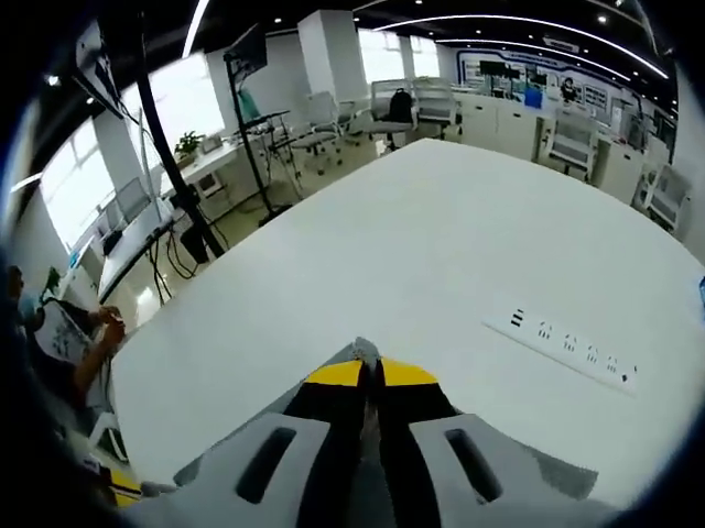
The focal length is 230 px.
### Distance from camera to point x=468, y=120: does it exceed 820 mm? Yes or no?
yes

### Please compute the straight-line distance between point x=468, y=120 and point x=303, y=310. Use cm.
249.2 cm

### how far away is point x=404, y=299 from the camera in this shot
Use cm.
28.7 cm

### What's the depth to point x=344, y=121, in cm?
294.8 cm

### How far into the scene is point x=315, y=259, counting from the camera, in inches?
14.6 in

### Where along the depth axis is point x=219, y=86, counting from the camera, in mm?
2549 mm

